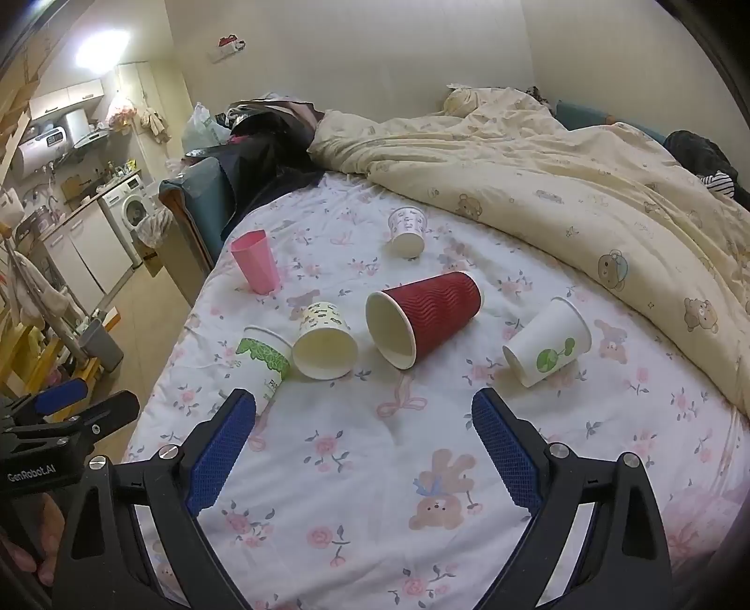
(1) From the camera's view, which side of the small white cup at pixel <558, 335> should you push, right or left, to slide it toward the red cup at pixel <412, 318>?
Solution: right
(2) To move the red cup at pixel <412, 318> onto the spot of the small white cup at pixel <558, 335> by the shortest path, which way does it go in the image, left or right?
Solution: right
